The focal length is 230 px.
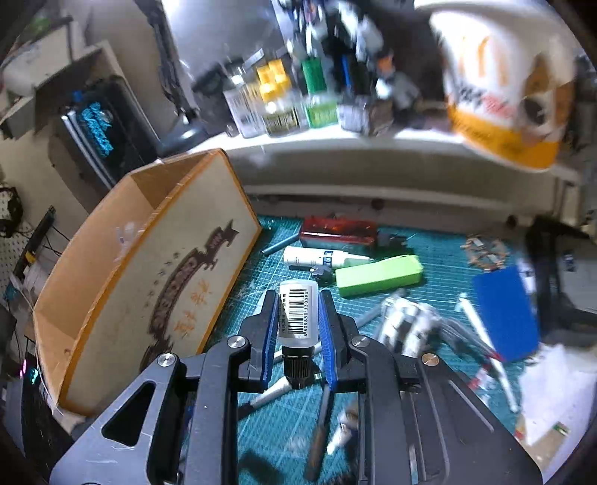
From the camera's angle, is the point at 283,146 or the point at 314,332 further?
the point at 283,146

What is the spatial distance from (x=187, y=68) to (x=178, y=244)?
0.924 ft

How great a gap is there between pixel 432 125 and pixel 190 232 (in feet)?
0.978

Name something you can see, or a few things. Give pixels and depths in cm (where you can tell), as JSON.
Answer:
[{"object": "red case", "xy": [338, 231], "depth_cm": 29.3}, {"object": "white tube", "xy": [321, 257], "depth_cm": 28.3}, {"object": "green block", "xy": [379, 276], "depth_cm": 24.1}, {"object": "blue card", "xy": [508, 313]}]

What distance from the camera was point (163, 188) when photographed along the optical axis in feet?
1.241

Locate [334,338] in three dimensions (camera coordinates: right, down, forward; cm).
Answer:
(1.5, 3.8, 8.3)

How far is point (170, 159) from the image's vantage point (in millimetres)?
324

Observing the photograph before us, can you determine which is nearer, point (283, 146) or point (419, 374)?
point (419, 374)

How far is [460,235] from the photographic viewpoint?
0.851ft

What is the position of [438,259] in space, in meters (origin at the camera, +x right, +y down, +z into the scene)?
(0.179, 0.025, 0.251)

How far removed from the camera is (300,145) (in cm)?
25.2

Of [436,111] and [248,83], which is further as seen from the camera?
[248,83]

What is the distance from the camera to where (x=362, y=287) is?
0.246m

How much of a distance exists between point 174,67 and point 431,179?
19.24 inches

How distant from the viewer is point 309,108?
23.5cm

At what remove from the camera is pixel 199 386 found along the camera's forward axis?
54 millimetres

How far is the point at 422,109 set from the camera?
20.6 centimetres

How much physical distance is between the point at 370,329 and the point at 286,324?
0.477 ft
